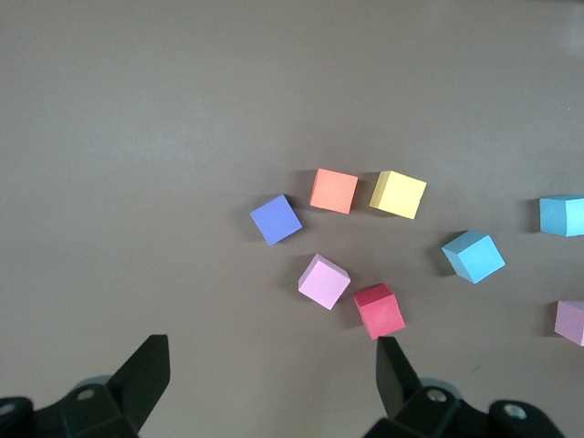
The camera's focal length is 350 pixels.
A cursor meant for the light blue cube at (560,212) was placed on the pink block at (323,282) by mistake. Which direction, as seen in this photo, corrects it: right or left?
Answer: right
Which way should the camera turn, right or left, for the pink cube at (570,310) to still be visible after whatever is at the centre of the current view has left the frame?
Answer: right
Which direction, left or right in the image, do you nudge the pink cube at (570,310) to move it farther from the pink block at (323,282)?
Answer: right
